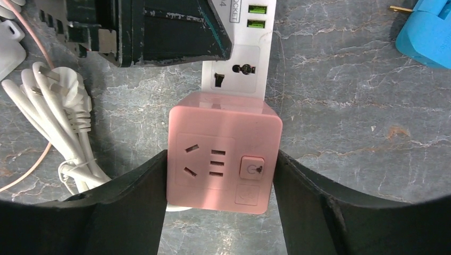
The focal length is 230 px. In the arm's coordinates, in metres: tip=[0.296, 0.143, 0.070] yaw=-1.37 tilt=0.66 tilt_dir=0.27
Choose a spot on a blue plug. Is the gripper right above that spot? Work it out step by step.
Blue plug: at (423, 40)
Going straight down, the gripper lands at: (221, 154)
Offset right in the image ~ 0.143 m
Offset up in the image ~ 0.076 m
Image right, in the arm's axes = (cos(yaw), sin(yaw)) = (cos(-1.37), sin(-1.37)) = (0.199, -0.980)
Image up, in the arm's axes = (-sin(yaw), cos(yaw)) = (0.980, 0.199)
Move = offset right * image right + offset up * image up = 0.143 * (0.199, -0.980) + 0.076 * (0.980, 0.199) = (0.103, -0.125) m
Target = tip + move = (0.296, 0.143) + (0.103, -0.125) = (0.399, 0.018) m
Distance to move = sqrt(0.103**2 + (-0.125)**2) = 0.162 m
Lined up (within 0.02 m)? 0.162 >= 0.02, so no
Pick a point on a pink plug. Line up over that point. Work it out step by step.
Pink plug: at (226, 127)
Going straight down, the gripper lands at: (221, 154)
Offset right in the image ~ 0.004 m
Offset up in the image ~ 0.025 m
Image right, in the arm's axes = (cos(yaw), sin(yaw)) = (cos(-1.37), sin(-1.37)) = (0.199, -0.980)
Image up, in the arm's axes = (-sin(yaw), cos(yaw)) = (0.980, 0.199)
Move = offset right * image right + offset up * image up = 0.004 * (0.199, -0.980) + 0.025 * (0.980, 0.199) = (0.025, 0.001) m
Target = tip + move = (0.296, 0.143) + (0.025, 0.001) = (0.321, 0.144) m
Distance to move = sqrt(0.025**2 + 0.001**2) = 0.025 m
Lined up before the move (within 0.02 m)? 0.025 >= 0.02, so no
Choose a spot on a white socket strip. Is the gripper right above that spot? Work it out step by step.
White socket strip: at (235, 77)
Going straight down, the gripper lands at: (221, 154)
Offset right in the image ~ 0.008 m
Offset up in the image ~ 0.048 m
Image right, in the arm's axes = (cos(yaw), sin(yaw)) = (cos(-1.37), sin(-1.37)) = (0.199, -0.980)
Image up, in the arm's axes = (-sin(yaw), cos(yaw)) = (0.980, 0.199)
Move = offset right * image right + offset up * image up = 0.008 * (0.199, -0.980) + 0.048 * (0.980, 0.199) = (0.049, 0.002) m
Target = tip + move = (0.296, 0.143) + (0.049, 0.002) = (0.345, 0.145) m
Distance to move = sqrt(0.049**2 + 0.002**2) = 0.049 m
Lined up (within 0.02 m)? 0.049 >= 0.02, so no
